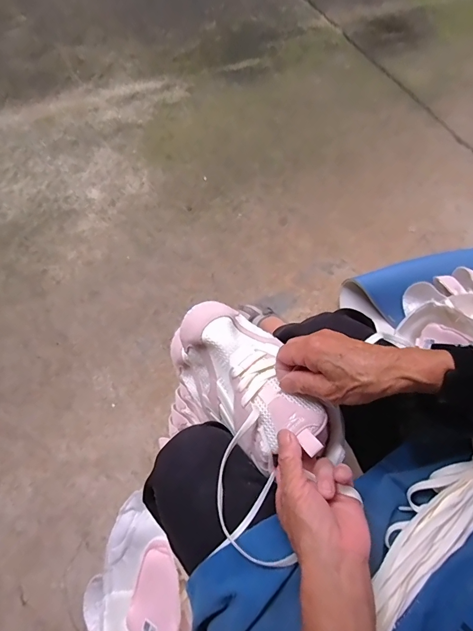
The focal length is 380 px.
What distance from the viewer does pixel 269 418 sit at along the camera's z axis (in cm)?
37.6

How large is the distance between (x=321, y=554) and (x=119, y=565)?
13.49 inches

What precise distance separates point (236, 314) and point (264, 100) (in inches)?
51.14

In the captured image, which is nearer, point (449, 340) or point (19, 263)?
point (449, 340)

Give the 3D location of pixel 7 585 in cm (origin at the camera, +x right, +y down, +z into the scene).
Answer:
(-42.4, 50.0, 69.7)

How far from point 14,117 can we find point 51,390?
1192mm

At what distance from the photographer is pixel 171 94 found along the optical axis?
1521 millimetres

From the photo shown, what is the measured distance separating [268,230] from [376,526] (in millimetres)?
837

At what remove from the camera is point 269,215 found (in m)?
1.125

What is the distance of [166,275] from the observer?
40.34 inches

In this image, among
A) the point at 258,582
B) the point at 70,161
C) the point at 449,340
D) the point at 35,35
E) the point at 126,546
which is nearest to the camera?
the point at 258,582

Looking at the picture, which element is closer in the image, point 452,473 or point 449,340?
point 452,473

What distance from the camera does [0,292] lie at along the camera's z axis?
1.021 metres

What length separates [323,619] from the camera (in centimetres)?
26.6

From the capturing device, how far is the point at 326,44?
5.416 feet

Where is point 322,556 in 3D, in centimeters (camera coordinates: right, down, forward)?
(6.5, 18.1, 27.8)

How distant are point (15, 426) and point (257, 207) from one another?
33.51 inches

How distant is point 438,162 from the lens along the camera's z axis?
1.214 metres

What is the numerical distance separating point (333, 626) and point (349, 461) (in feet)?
0.707

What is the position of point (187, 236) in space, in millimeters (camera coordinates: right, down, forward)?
(-141, -230, 1102)

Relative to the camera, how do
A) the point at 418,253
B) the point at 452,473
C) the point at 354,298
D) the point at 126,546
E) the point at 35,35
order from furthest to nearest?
the point at 35,35
the point at 418,253
the point at 354,298
the point at 126,546
the point at 452,473

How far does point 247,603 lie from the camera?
1.024ft

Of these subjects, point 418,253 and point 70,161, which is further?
point 70,161
